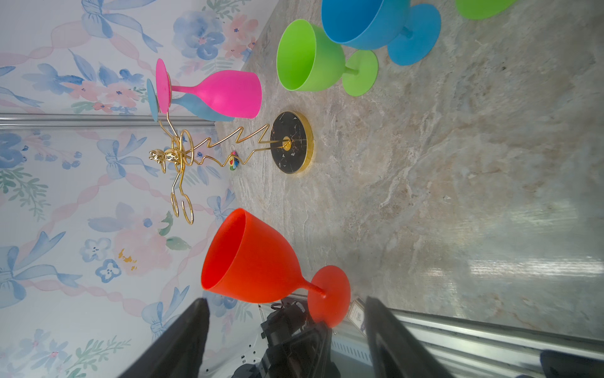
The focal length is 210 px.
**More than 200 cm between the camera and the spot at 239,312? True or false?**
false

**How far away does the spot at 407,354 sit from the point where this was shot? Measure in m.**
0.063 m

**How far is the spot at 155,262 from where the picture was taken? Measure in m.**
0.734 m

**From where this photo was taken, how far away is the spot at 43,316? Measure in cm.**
55.5 cm

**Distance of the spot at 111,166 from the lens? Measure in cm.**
74.3 cm

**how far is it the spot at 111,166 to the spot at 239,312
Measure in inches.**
27.6 in

